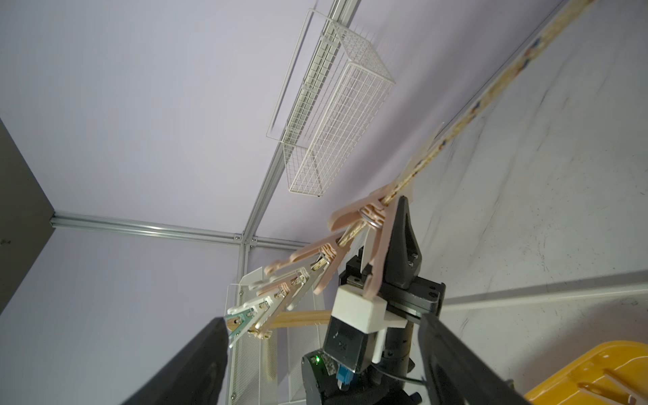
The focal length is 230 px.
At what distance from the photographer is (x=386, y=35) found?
436mm

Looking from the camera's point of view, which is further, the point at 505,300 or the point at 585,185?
the point at 505,300

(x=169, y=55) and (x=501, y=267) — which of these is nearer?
(x=169, y=55)

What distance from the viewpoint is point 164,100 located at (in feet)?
1.530

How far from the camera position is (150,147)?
54.7cm

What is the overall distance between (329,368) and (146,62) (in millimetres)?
540

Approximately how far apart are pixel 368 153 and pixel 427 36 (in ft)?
0.930

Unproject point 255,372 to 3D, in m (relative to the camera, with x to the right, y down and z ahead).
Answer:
(-0.187, 0.474, 0.658)

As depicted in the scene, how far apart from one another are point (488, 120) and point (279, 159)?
1.653 ft

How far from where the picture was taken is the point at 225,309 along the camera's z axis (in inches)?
28.71

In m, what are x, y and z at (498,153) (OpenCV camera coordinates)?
(0.380, -0.088, 0.481)

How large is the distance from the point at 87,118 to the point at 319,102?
19.34 inches

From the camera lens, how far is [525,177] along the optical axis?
1.417 feet

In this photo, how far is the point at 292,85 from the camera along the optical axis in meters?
0.477

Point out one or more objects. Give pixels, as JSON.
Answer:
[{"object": "twisted beige-and-white rope", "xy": [488, 93]}]

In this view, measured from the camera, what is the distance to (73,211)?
2.220ft

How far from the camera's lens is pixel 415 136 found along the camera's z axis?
0.635 metres
